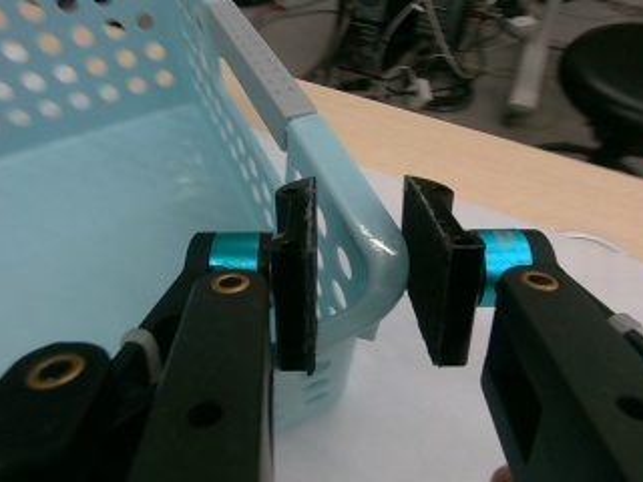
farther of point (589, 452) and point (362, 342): point (362, 342)
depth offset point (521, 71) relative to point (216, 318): 131.3 cm
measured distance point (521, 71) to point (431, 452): 150.0 cm
